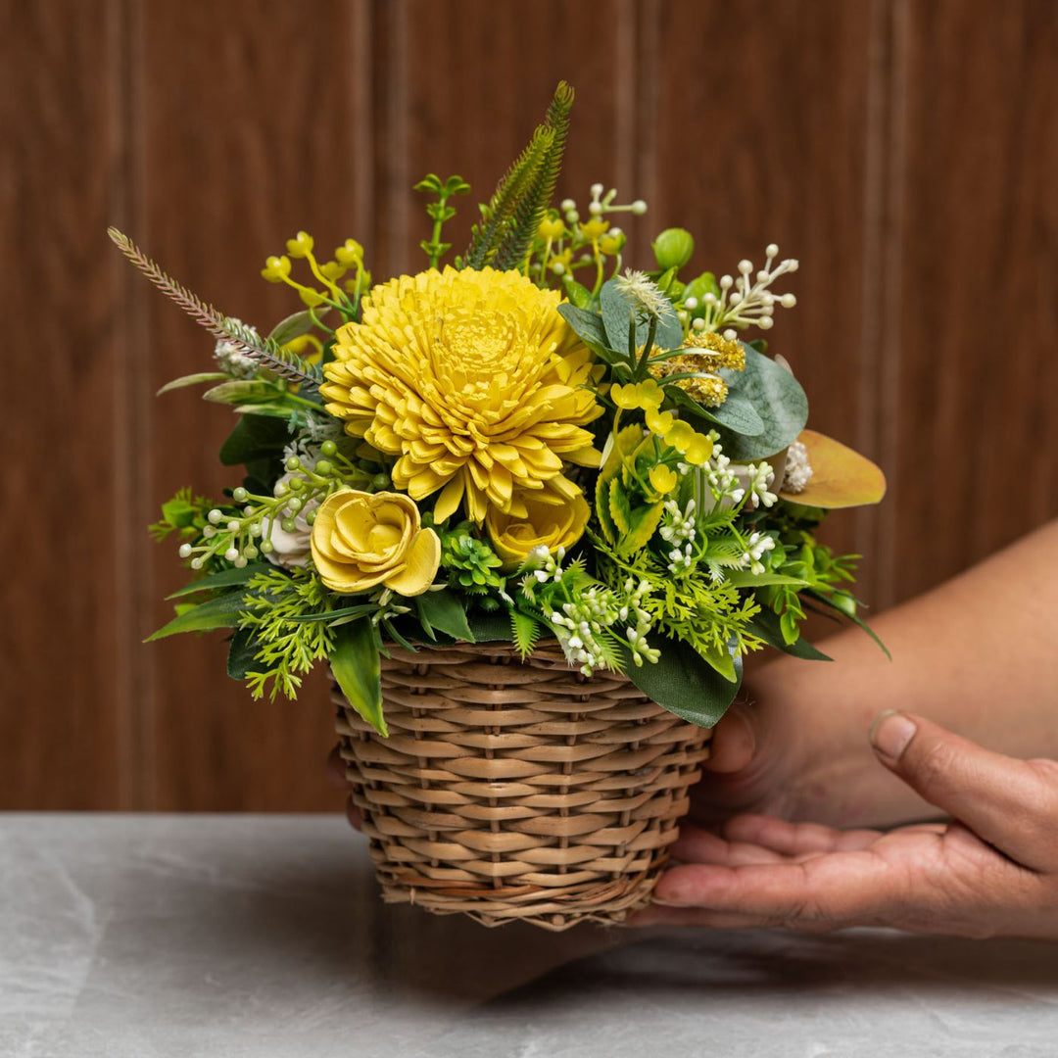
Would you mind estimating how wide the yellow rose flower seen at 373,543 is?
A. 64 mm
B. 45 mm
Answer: B
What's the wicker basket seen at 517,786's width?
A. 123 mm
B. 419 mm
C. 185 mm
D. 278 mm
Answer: A
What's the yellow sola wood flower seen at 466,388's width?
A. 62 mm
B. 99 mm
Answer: B
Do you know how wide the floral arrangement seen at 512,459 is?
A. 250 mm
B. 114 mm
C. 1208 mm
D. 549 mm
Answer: A
